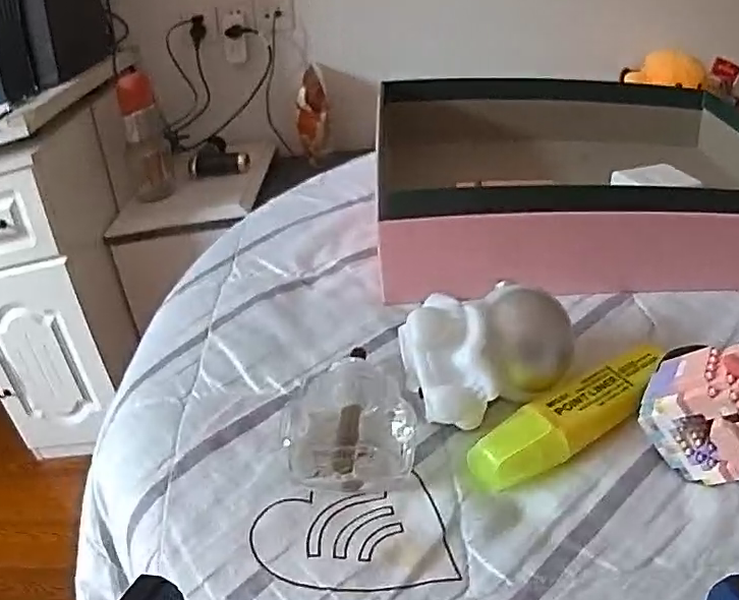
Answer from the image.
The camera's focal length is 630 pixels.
[request] How far is the yellow highlighter at (558, 412) from where the picture was taken? (Unit: inches) No need to be exact. Leave out the unit.
[reply] 9
[request] What is the depth value of the pink block model at (721, 412)? (Unit: inches) No need to be exact. Leave out the unit.
[reply] 7
[request] the white figurine at (487, 351) further from lens than the pink box at (619, 249)
[reply] nope
[request] For point (130, 150) and point (699, 337), whose distance to the camera is larger?
[reply] point (130, 150)
